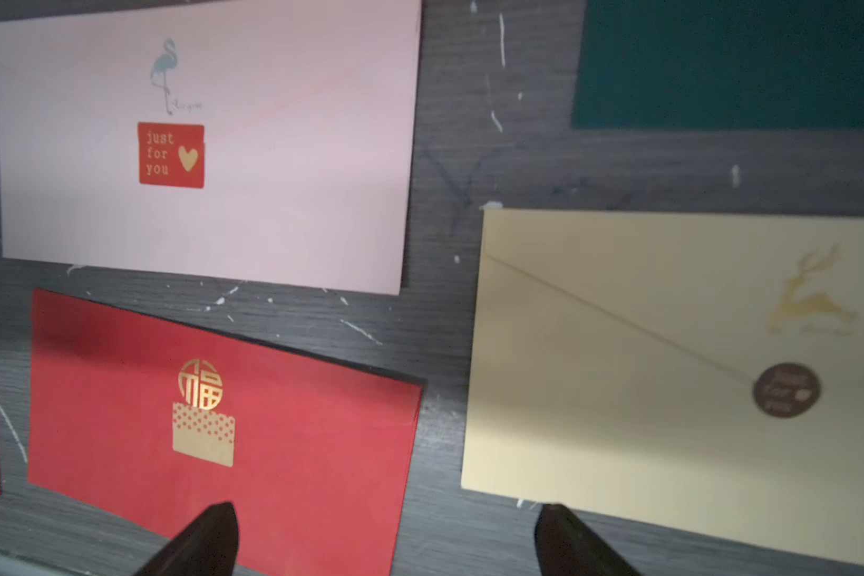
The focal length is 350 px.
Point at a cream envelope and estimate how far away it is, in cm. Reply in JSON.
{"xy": [638, 319], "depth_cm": 13.2}
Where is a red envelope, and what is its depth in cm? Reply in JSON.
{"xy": [149, 392], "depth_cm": 18.8}
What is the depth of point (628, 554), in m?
0.14
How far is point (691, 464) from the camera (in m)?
0.13
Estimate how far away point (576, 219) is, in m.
0.13
